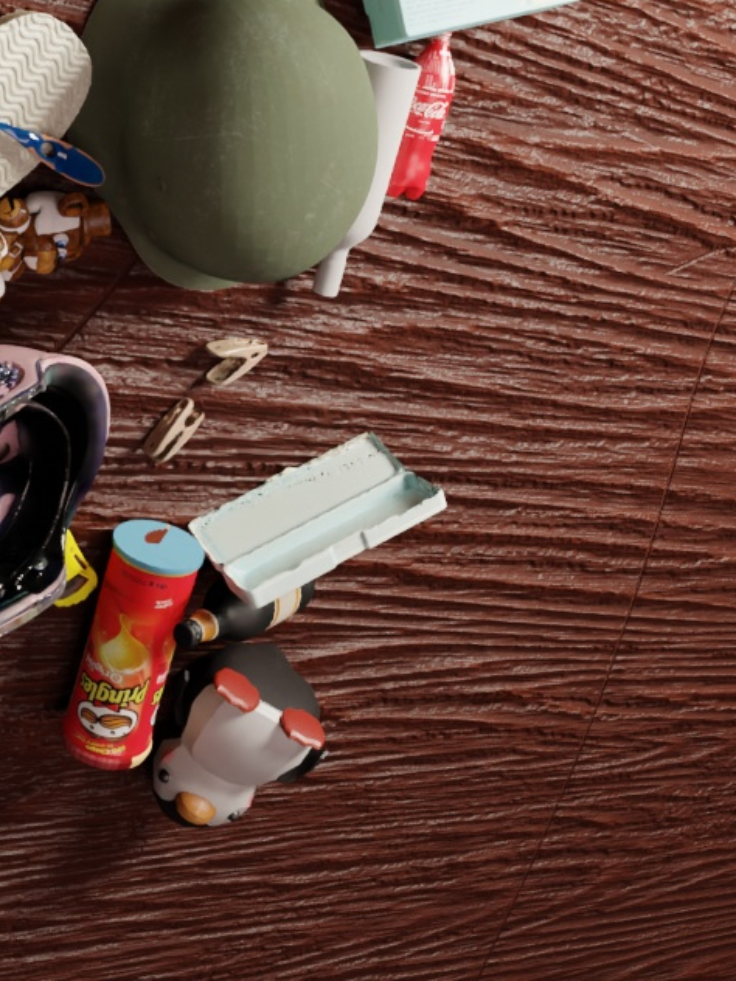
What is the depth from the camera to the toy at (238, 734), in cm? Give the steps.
Opposite edges: (153, 789), (310, 685)
True span parallel to the image plane: about 18.3 cm
Apparent span = sqrt((310 - 153)^2 + (789 - 685)^2) = 188 px
Focal length: about 1420 px
Distance = focal length * true span / apparent span = 1420 * 18.3 / 188 = 138.2 cm
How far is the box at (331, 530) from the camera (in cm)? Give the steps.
Opposite edges: (218, 570), (406, 468)
True span parallel to the image plane: about 18.8 cm
Apparent span = sqrt((406 - 218)^2 + (570 - 468)^2) = 214 px
Distance = focal length * true span / apparent span = 1420 * 18.8 / 214 = 124.7 cm
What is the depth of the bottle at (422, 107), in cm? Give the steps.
Opposite edges: (445, 35), (407, 199)
True span parallel to the image plane: about 13.6 cm
Apparent span = sqrt((445 - 407)^2 + (199 - 35)^2) = 168 px
Distance = focal length * true span / apparent span = 1420 * 13.6 / 168 = 115.0 cm
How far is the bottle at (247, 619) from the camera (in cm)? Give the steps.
Opposite edges: (179, 623), (308, 602)
True span parallel to the image plane: about 11.7 cm
Apparent span = sqrt((308 - 179)^2 + (623 - 602)^2) = 131 px
Distance = focal length * true span / apparent span = 1420 * 11.7 / 131 = 126.8 cm
